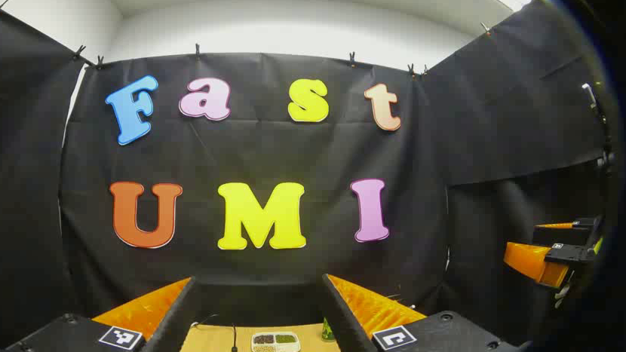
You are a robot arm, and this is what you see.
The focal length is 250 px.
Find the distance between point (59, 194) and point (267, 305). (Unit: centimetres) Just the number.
100.9
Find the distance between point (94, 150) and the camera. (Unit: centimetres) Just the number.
68.9
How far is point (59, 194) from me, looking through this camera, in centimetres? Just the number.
56.2
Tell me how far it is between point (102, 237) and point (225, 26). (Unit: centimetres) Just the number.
171.3
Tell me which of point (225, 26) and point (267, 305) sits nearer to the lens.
point (267, 305)
